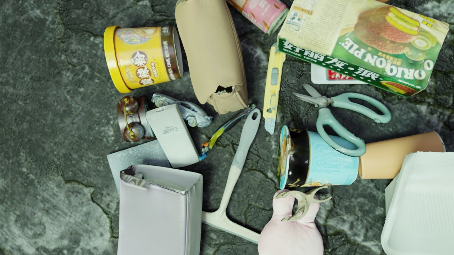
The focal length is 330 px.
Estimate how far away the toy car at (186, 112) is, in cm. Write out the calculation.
Opposite edges: (154, 93), (209, 125)
Actual span parallel to the image plane: about 11.8 cm
Span in the image = sqrt((209 - 154)^2 + (125 - 93)^2) = 64 px
Distance = focal length * actual span / span in the image = 330 * 11.8 / 64 = 60.8 cm
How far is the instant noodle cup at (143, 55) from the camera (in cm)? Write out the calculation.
Opposite edges: (105, 58), (182, 58)
Actual span parallel to the image plane: about 13.7 cm
Span in the image = 182 - 105 = 77 px
Distance = focal length * actual span / span in the image = 330 * 13.7 / 77 = 58.7 cm
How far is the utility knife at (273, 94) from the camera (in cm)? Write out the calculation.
Opposite edges: (278, 48), (265, 129)
Actual span parallel to the image plane: about 15.2 cm
Span in the image = sqrt((278 - 265)^2 + (129 - 48)^2) = 82 px
Distance = focal length * actual span / span in the image = 330 * 15.2 / 82 = 61.2 cm
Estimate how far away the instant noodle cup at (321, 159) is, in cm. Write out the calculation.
Opposite edges: (278, 157), (358, 157)
Actual span parallel to the image plane: about 13.7 cm
Span in the image = 358 - 278 = 80 px
Distance = focal length * actual span / span in the image = 330 * 13.7 / 80 = 56.5 cm
